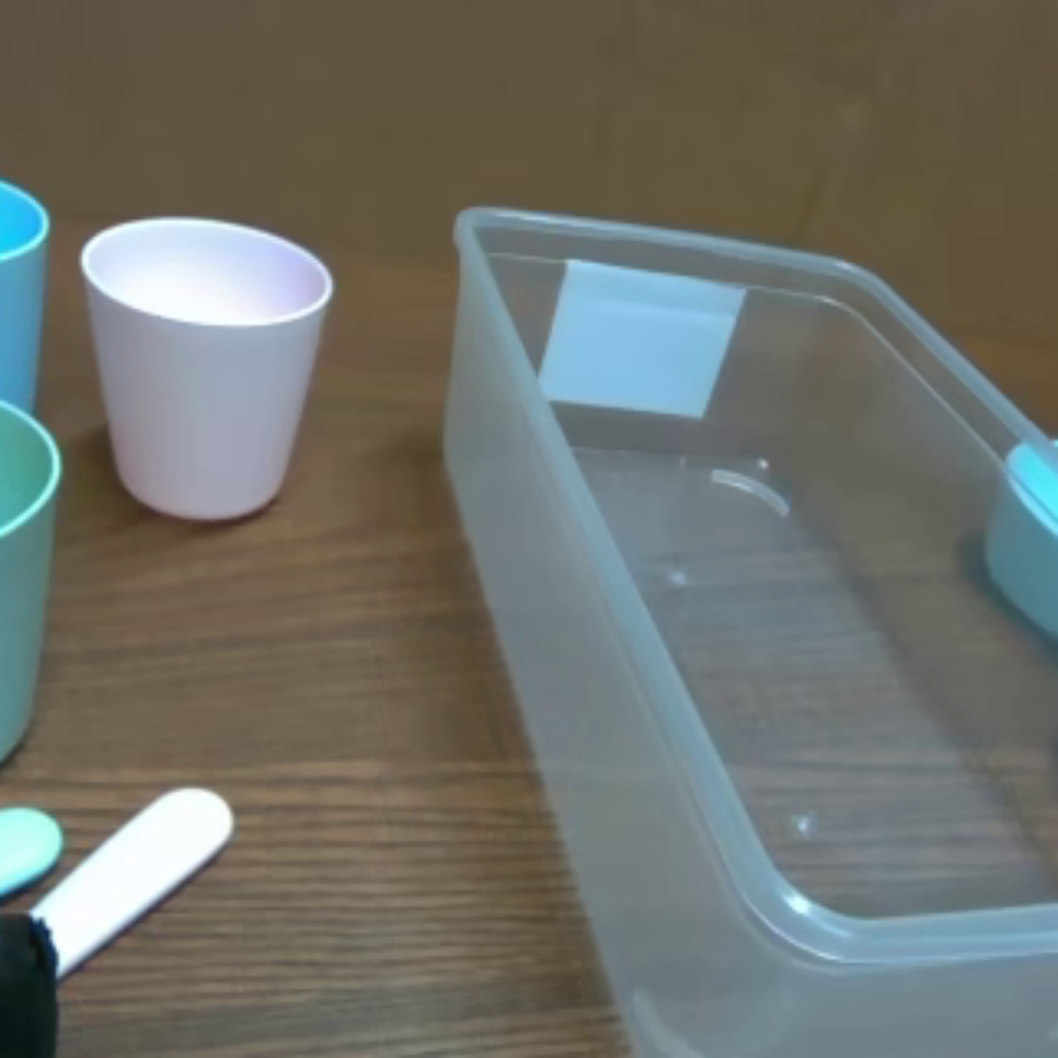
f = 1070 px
From which side should air be blown at the white cup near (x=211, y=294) to move it away from the photo's middle, right or left?
[a] right
[b] left
[a] right
Which direction of camera yaw, right or left, would bring the white cup closer to the middle of the image?
[a] right
[b] left
[b] left
